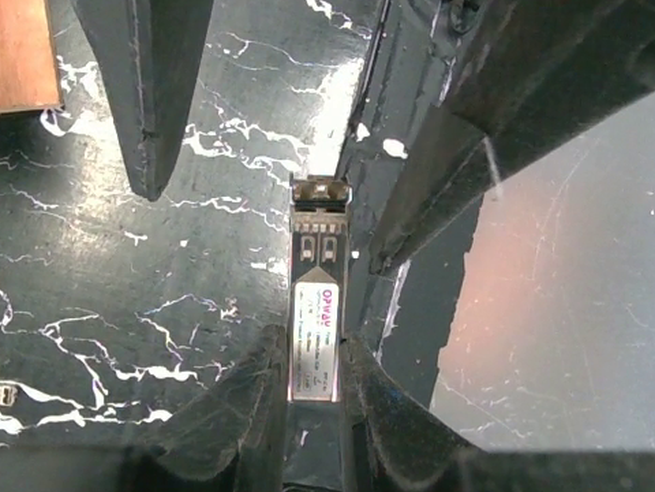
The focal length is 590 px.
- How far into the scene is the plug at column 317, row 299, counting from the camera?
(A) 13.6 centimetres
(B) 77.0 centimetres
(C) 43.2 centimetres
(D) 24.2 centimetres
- A
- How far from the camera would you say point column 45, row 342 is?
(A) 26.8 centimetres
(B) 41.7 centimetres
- B
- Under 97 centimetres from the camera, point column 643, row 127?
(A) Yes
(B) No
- A
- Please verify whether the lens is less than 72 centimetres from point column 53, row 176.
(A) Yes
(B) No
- A
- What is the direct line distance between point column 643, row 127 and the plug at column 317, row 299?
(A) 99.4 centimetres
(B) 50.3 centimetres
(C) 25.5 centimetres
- B
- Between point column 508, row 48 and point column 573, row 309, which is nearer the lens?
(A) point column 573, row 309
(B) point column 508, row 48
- B
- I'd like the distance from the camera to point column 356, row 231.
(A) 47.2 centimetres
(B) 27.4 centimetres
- A
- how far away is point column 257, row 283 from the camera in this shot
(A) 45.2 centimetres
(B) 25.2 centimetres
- A
